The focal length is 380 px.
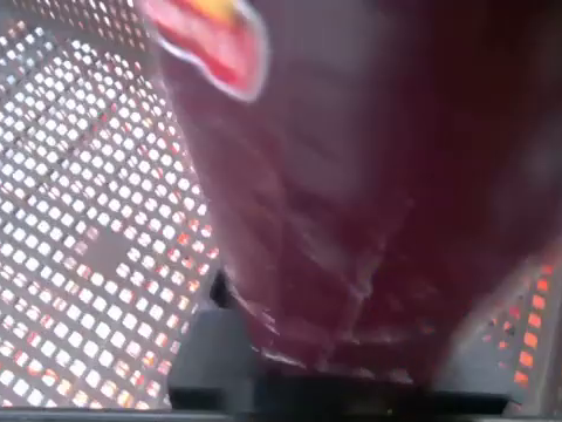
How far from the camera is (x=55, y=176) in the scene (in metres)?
0.246

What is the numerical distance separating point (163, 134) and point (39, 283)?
114 mm

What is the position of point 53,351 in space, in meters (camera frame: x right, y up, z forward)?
(-0.124, -0.076, 0.210)

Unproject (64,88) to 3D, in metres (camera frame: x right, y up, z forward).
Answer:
(-0.148, 0.084, 0.267)

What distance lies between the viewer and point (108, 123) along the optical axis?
0.255 metres

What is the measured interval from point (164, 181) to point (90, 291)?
7.6 cm

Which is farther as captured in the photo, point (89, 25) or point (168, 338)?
point (89, 25)

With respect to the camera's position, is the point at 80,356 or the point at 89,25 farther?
the point at 89,25

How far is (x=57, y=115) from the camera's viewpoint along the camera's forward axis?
0.261 m

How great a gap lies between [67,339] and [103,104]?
0.149 meters

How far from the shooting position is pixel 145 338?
0.683 feet

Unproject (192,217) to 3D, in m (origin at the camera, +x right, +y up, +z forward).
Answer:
(-0.052, -0.004, 0.229)

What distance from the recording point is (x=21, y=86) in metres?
0.271

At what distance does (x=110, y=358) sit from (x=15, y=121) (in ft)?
0.572

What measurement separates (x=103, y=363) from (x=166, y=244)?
0.234ft

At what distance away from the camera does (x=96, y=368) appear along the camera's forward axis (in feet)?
0.674

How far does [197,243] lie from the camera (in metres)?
0.224

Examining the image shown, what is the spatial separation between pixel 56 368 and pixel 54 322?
0.96 inches

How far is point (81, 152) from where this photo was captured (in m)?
0.252

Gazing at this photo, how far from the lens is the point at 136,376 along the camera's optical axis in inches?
7.97
